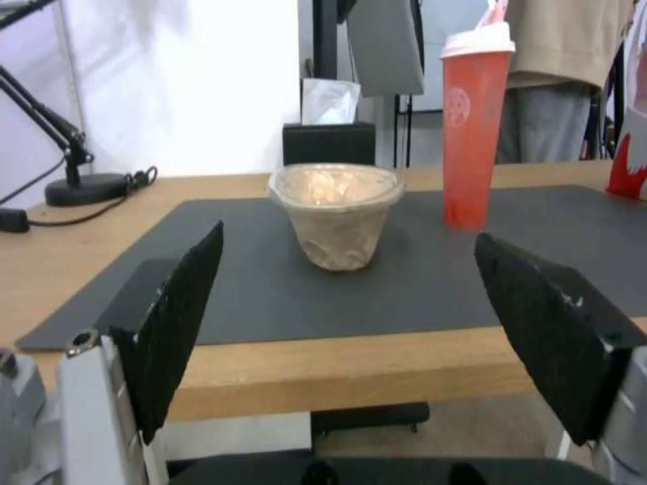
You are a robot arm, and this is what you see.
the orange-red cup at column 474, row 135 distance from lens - 41 centimeters
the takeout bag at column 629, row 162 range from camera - 53 centimeters
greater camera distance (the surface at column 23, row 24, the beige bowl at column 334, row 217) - The surface at column 23, row 24
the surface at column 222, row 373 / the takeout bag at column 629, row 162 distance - 68 centimeters
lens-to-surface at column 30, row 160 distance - 78 centimeters
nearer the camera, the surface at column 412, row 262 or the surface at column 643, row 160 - The surface at column 412, row 262
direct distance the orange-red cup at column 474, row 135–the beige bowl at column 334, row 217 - 23 centimeters
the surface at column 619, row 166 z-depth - 56 centimeters
